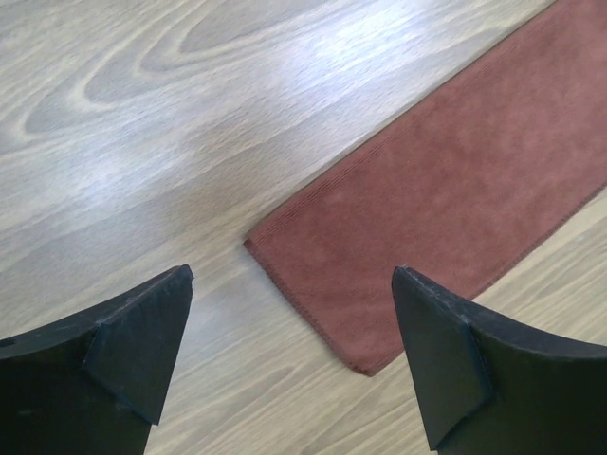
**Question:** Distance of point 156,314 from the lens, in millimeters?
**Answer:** Maybe 112mm.

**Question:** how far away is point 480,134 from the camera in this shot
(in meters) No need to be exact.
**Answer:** 0.26m from the camera.

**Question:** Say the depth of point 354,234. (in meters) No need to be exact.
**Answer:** 0.25m, roughly.

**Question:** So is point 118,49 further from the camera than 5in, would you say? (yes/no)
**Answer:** Yes

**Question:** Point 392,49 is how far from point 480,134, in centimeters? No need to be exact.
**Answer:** Close to 9cm.

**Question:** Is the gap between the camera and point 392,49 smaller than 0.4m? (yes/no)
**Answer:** Yes

